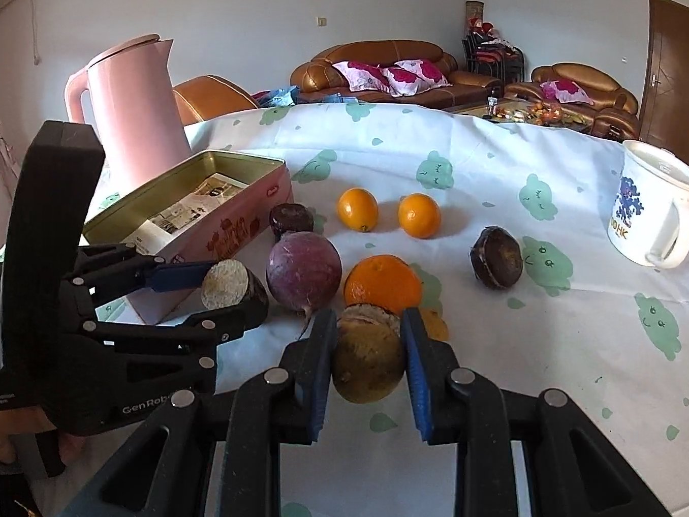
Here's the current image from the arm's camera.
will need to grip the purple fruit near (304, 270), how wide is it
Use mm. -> 47 millimeters.
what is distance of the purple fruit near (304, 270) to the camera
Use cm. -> 17.6 centimeters.
